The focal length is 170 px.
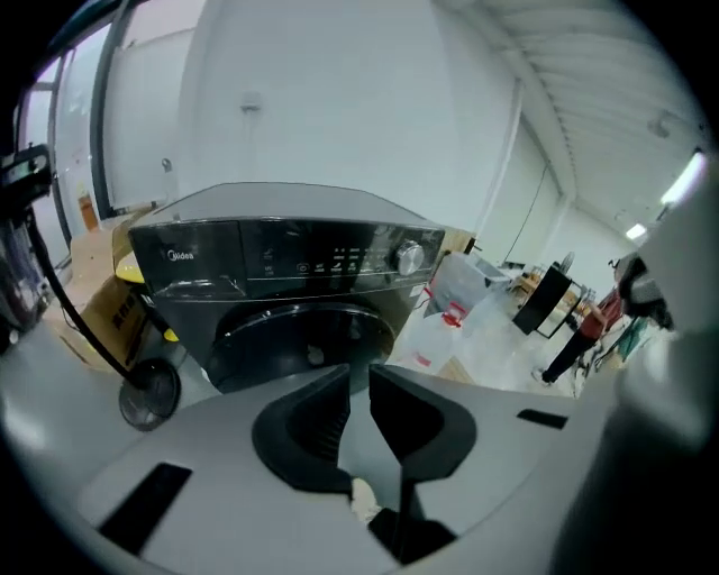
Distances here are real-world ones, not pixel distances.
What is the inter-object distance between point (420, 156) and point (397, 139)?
0.663 feet

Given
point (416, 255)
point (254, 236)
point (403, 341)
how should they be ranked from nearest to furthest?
point (254, 236) → point (416, 255) → point (403, 341)

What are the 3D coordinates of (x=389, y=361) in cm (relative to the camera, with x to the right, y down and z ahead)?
(13.9, 35.1, 73.8)

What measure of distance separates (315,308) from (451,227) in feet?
4.831

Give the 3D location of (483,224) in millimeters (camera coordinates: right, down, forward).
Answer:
(1246, -615, 1422)

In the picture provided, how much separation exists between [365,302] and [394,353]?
0.466 metres

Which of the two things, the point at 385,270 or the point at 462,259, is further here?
the point at 462,259

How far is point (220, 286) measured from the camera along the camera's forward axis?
8.75 inches

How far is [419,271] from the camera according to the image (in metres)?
0.367

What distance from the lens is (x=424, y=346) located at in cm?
86.4

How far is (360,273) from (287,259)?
12.6cm

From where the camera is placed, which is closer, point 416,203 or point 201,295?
point 201,295

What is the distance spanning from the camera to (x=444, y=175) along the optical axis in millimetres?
1030

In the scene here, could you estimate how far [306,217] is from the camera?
21.5 cm

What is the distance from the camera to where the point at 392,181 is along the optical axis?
3.097 feet

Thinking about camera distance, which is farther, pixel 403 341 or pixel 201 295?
pixel 403 341

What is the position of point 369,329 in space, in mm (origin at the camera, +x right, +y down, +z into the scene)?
(21, 96, 357)

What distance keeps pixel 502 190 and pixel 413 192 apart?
1411mm

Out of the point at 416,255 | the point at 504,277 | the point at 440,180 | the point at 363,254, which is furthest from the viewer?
the point at 504,277

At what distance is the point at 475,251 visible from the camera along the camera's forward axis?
153.4 cm

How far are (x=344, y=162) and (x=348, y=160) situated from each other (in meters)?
0.029

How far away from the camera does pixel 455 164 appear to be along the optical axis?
100.2 centimetres

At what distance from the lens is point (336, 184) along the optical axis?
0.848 metres
